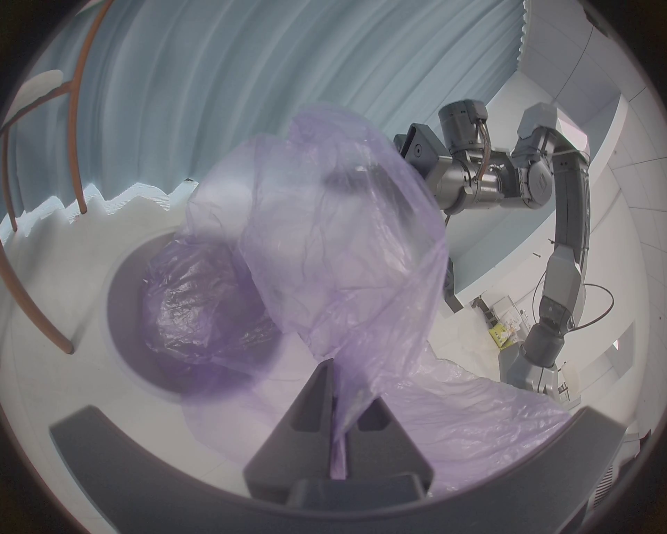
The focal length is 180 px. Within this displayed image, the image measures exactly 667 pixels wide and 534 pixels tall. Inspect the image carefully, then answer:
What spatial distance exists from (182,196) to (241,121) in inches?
13.09

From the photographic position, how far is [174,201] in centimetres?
46.8

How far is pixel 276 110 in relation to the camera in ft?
1.636

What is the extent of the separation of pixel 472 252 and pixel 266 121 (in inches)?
80.66

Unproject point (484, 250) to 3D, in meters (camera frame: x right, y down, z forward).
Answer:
(1.419, -0.155, 1.385)

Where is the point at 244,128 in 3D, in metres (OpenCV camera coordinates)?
(-0.306, -0.476, 0.480)

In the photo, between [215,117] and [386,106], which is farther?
[386,106]

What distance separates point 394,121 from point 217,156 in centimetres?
98.8

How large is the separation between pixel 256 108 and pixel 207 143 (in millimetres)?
205

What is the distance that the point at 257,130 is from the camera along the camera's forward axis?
0.547 m

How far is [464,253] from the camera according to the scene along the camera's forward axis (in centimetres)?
180.6

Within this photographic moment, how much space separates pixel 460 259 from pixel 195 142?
2280 millimetres

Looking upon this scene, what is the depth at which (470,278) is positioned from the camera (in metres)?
1.177

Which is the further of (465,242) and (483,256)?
(465,242)

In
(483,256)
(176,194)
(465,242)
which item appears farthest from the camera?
(465,242)

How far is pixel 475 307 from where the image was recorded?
177.2 centimetres

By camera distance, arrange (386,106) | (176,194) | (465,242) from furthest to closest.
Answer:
(465,242)
(386,106)
(176,194)

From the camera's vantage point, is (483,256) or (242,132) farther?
(483,256)

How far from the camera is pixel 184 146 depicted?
38.9 centimetres

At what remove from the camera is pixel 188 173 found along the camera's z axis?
0.493m

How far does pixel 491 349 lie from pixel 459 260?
3.591 ft

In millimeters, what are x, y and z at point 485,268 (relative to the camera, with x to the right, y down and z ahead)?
(1136, 10, 1101)

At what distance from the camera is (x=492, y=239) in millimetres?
1419
